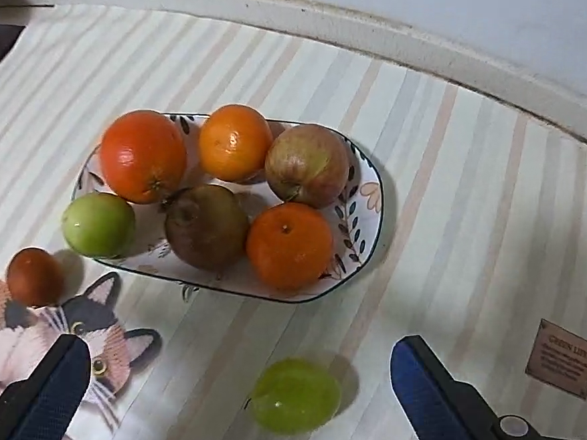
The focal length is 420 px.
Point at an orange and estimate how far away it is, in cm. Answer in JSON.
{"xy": [292, 241], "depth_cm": 27.9}
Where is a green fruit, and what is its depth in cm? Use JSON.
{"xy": [295, 396], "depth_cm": 24.7}
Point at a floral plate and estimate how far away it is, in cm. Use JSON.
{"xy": [355, 217], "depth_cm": 32.0}
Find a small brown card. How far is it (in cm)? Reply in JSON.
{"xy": [563, 359], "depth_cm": 24.7}
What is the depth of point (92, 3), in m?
0.542
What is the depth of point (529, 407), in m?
0.241
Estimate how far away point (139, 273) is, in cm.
32.2
